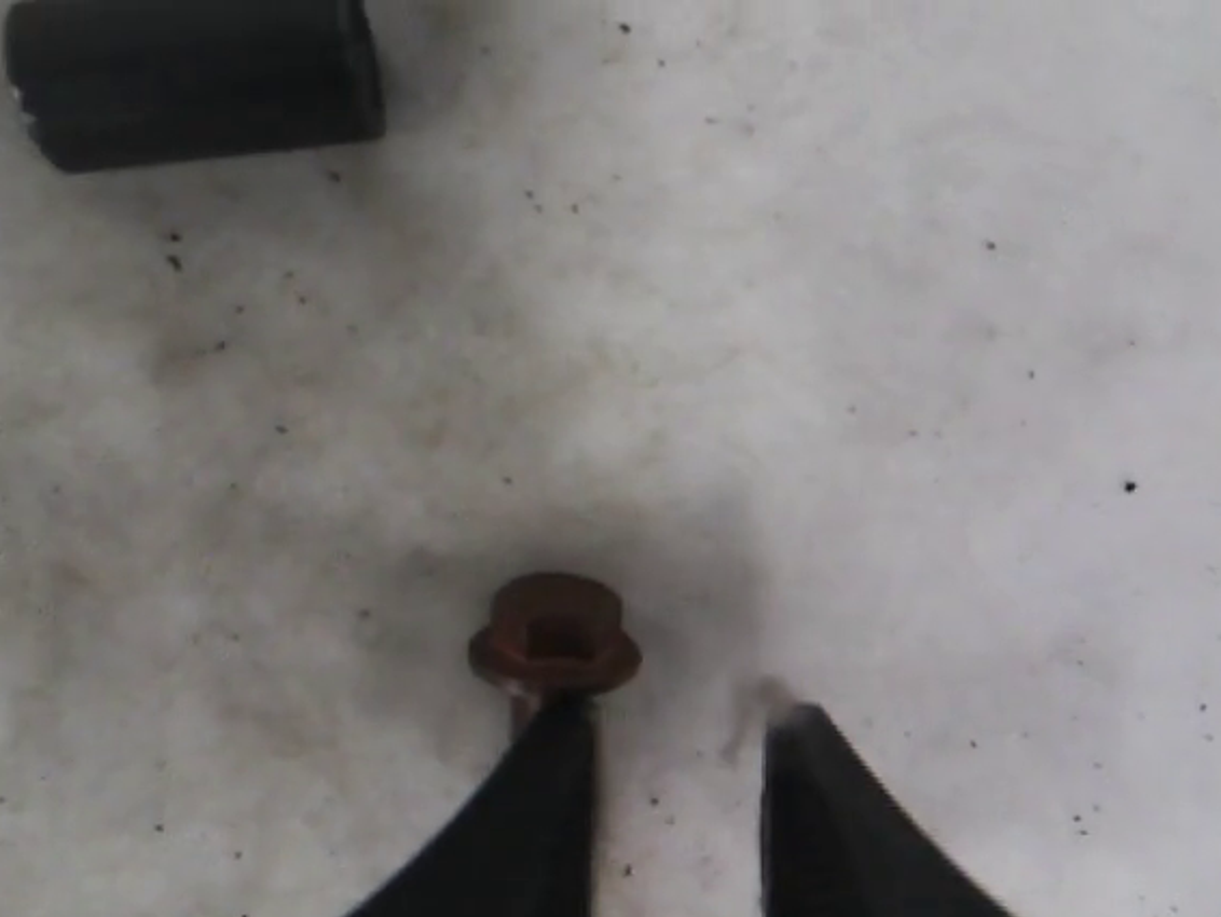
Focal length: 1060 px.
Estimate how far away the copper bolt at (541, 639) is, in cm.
12.7
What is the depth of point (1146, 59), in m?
0.133
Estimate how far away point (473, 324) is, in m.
0.129
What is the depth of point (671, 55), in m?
0.127
